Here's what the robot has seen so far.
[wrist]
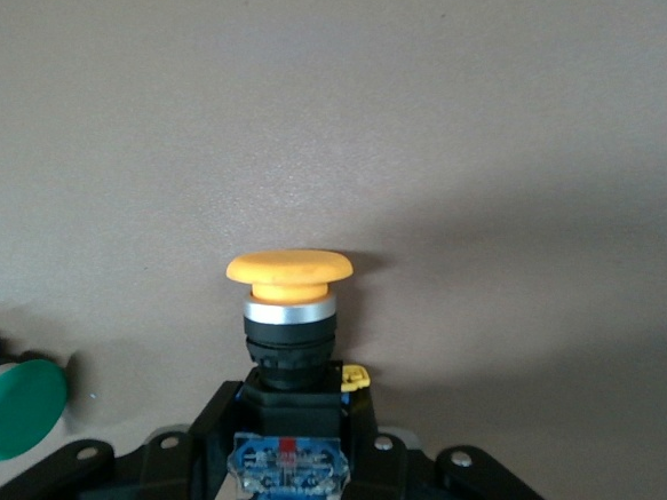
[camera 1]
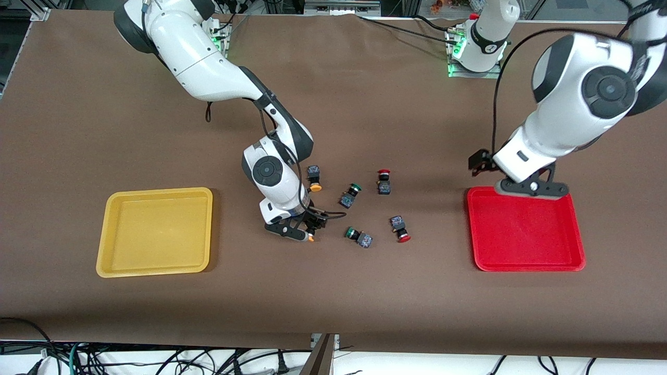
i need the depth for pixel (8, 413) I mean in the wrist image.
roughly 16.6 centimetres

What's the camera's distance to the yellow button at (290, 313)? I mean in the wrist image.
roughly 13.1 centimetres

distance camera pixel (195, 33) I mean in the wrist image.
roughly 16.2 centimetres

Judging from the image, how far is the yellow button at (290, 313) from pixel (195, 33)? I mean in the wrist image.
roughly 11.1 centimetres

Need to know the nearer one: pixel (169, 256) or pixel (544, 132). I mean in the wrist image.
pixel (544, 132)

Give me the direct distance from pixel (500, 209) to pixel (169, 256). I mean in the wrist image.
roughly 12.3 centimetres

